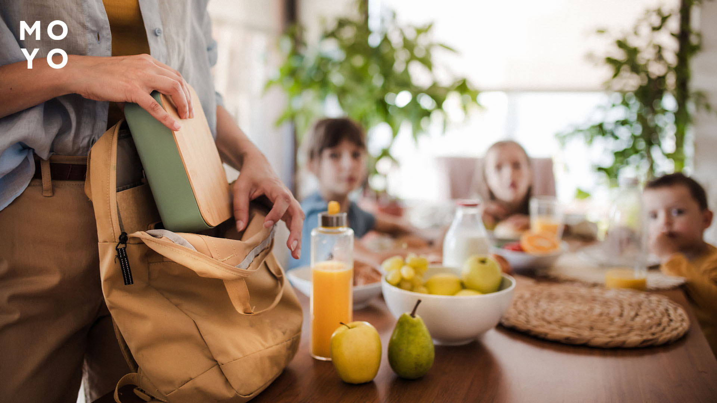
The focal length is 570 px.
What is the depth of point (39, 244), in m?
0.819
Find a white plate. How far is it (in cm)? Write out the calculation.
Pixel: (358, 290)
Edges: (286, 276), (379, 294)
Apparent span = √((379 − 286)² + (294 − 276)²) = 95 px
Real span ≈ 18.8 cm
Depth = focal length × real span ÷ apparent span = 570 × 18.8 ÷ 95 = 112.8 cm
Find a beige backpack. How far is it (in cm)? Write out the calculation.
Pixel: (188, 292)
Edges: (89, 156), (260, 391)
Apparent span = √((260 − 89)² + (391 − 156)²) = 291 px
Real span ≈ 38.0 cm
Depth = focal length × real span ÷ apparent span = 570 × 38.0 ÷ 291 = 74.4 cm
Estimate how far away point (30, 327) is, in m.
0.826
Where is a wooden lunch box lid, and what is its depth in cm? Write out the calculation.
Pixel: (180, 167)
Edges: (152, 92), (208, 227)
Apparent span = √((208 − 152)² + (227 − 92)²) = 146 px
Real span ≈ 19.4 cm
Depth = focal length × real span ÷ apparent span = 570 × 19.4 ÷ 146 = 75.7 cm
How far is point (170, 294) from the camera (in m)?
0.759
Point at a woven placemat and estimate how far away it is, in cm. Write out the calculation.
Pixel: (595, 315)
Edges: (508, 310), (688, 322)
Apparent span = √((688 − 508)² + (322 − 310)²) = 180 px
Real span ≈ 34.2 cm
Depth = focal length × real span ÷ apparent span = 570 × 34.2 ÷ 180 = 108.3 cm
